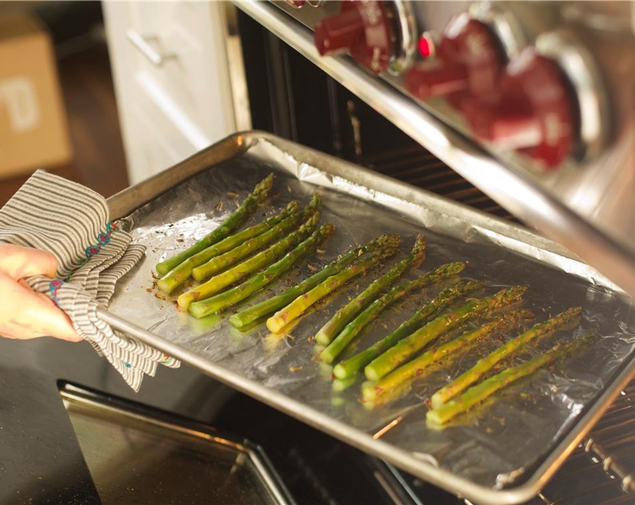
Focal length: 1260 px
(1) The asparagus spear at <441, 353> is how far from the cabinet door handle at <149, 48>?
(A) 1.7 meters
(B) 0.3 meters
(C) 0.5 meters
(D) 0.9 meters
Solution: D
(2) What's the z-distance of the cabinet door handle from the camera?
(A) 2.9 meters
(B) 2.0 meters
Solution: B
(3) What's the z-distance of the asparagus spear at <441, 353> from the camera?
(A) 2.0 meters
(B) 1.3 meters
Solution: B
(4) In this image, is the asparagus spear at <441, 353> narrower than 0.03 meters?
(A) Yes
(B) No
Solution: A
